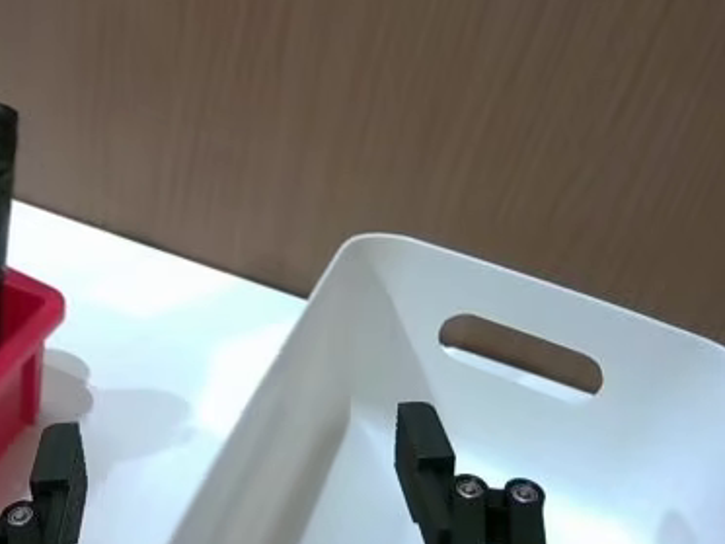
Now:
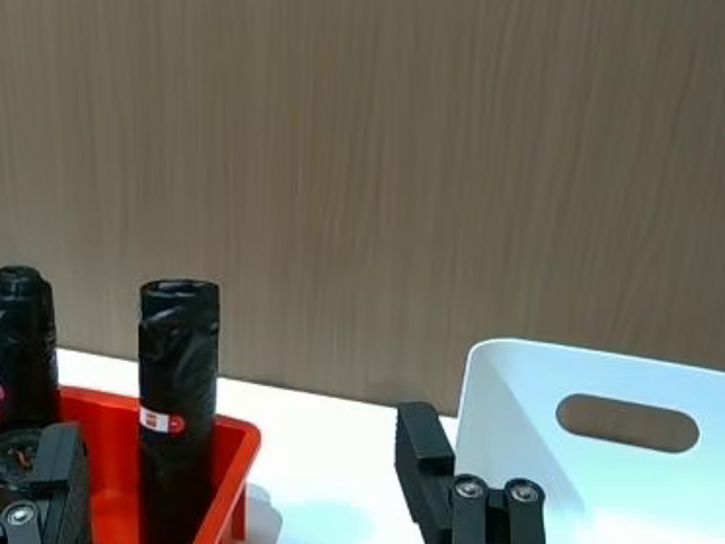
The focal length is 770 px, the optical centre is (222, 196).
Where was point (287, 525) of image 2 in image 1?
[97, 410]
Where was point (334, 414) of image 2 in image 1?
[199, 286]
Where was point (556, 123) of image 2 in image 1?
out of view
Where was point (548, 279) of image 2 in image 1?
[473, 167]
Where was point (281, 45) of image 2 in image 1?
out of view
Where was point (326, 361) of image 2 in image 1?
[202, 224]
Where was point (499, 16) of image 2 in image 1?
out of view
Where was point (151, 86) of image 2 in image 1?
out of view
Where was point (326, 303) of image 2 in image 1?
[209, 156]
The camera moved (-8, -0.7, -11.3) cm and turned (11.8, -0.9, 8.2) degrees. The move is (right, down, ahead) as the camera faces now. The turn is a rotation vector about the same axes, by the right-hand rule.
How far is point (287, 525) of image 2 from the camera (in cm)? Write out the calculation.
Same point in image 1: (97, 410)
Lens distortion: small
Corrected for the turn = (97, 410) rotated by (-11.8, 0.9, -8.2) degrees = (146, 610)
Shift in x = 146 - 287 = -141 px
Pixels from centre = 146 - 222 = -76 px
Depth = (focal length × move right - pixels from centre × move ahead) / shift = (770 × (-8) - (-76) × (-11.3)) / (-141) = (-6160 - 858.8) / (-141) = -7018.8 / (-141) = 49.8 cm
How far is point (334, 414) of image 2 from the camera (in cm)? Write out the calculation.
Same point in image 1: (199, 286)
Lens distortion: small
Corrected for the turn = (199, 286) rotated by (-11.8, 0.9, -8.2) degrees = (236, 454)
Shift in x = 236 - 334 = -98 px
Pixels from centre = 236 - 222 = 14 px
Depth = (focal length × move right - pixels from centre × move ahead) / shift = (770 × (-8) - 14 × (-11.3)) / (-98) = (-6160 - (-158.2)) / (-98) = -6001.8 / (-98) = 61.2 cm
